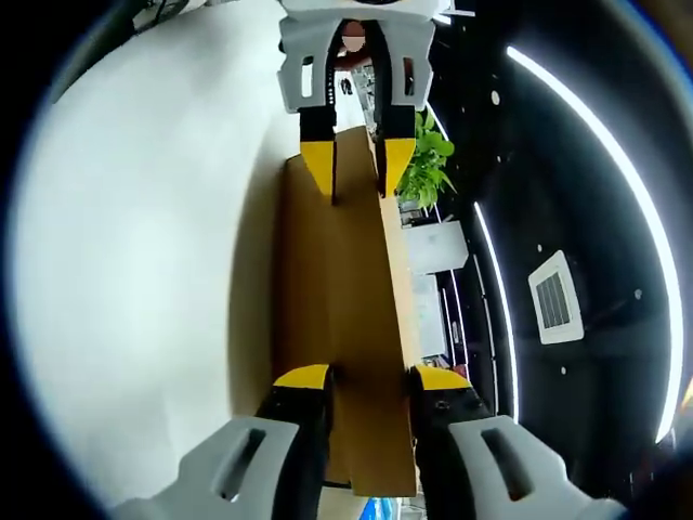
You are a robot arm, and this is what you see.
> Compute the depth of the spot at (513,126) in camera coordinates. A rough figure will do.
2.2 m
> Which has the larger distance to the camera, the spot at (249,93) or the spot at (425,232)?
The spot at (425,232)
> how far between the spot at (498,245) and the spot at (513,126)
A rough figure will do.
2.1 m
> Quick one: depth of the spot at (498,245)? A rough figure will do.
3.6 m
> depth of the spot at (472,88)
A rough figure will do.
2.8 m
